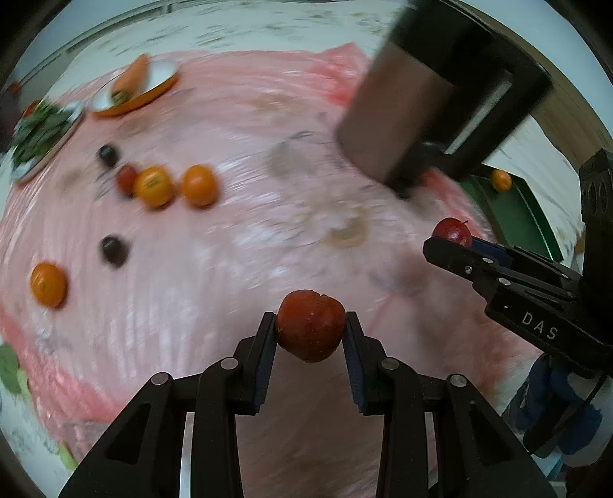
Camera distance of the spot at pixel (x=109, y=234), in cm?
Somewhere near 16.1 cm.

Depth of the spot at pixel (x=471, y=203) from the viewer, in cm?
That's 28.3 cm.

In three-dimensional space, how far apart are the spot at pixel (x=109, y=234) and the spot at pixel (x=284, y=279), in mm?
Roughly 173 mm.

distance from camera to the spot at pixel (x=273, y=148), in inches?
The spot at pixel (x=273, y=148) sits about 9.1 in away.

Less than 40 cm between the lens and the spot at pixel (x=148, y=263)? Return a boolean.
True

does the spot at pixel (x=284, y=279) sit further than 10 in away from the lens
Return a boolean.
False

